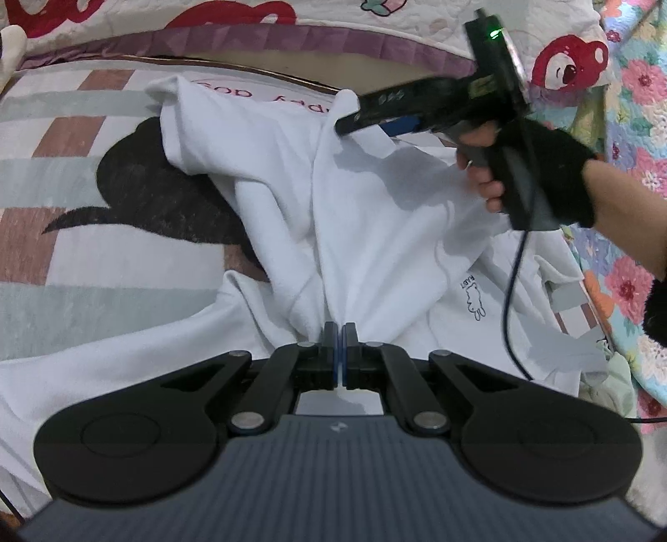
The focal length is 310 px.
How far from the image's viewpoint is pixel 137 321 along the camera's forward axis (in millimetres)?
164

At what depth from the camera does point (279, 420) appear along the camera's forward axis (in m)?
0.06

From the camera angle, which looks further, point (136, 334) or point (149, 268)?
point (149, 268)

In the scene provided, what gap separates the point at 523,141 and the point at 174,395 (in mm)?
246

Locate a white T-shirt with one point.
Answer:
(375, 217)

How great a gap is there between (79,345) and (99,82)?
0.34 m

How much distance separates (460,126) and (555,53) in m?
0.52

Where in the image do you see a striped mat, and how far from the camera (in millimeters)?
(84,175), 196 millimeters

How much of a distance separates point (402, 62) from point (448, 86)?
0.32 m

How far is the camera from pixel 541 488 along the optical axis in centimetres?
3.5

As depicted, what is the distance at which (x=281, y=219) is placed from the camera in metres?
0.20

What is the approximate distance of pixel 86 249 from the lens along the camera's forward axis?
169 mm

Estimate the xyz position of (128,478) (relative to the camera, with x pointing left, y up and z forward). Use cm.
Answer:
(3.9, -4.1, 3.7)

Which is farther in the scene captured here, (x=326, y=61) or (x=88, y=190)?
(x=326, y=61)

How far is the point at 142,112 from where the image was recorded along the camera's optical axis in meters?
0.27

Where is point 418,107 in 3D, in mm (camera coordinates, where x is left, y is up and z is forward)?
(-62, 117, 216)

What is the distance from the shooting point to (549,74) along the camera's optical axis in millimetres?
462

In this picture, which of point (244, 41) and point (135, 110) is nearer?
point (135, 110)

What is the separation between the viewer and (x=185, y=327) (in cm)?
15.5
